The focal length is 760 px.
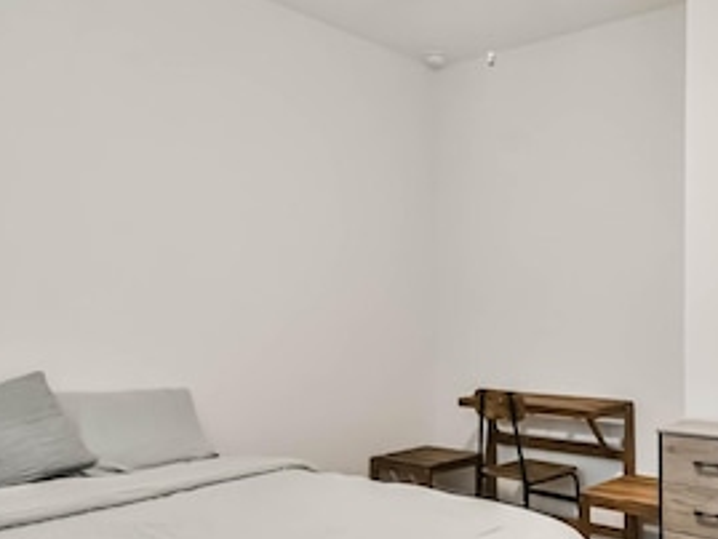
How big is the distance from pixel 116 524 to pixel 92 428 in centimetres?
93

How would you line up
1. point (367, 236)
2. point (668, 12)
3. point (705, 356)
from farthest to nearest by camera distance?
point (367, 236)
point (668, 12)
point (705, 356)

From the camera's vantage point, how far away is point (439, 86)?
16.3ft

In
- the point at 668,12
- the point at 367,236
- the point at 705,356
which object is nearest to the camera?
the point at 705,356

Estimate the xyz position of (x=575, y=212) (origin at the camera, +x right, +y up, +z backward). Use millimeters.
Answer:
(1233, 326, -4161)

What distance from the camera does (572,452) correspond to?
3.98 meters

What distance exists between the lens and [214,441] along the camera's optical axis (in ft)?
12.6

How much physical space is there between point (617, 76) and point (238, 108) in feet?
6.52

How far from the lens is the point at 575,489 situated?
397 cm

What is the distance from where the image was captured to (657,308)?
12.2 ft

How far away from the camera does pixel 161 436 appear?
331cm

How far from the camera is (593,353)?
4010 mm

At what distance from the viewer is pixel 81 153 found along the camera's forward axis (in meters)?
3.54

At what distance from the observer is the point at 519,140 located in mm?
4487

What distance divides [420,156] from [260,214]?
1.27 meters

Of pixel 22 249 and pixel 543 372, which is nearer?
pixel 22 249

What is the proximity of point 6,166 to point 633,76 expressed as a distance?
2.93 m

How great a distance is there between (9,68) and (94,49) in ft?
1.20

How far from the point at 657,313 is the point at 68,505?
276 centimetres

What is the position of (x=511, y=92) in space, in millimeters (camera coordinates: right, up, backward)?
(939, 1065, -4557)

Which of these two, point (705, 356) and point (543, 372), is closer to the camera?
point (705, 356)

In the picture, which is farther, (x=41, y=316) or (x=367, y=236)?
(x=367, y=236)

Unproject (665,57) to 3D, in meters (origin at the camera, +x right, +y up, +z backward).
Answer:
(1.60, 1.10, -3.77)
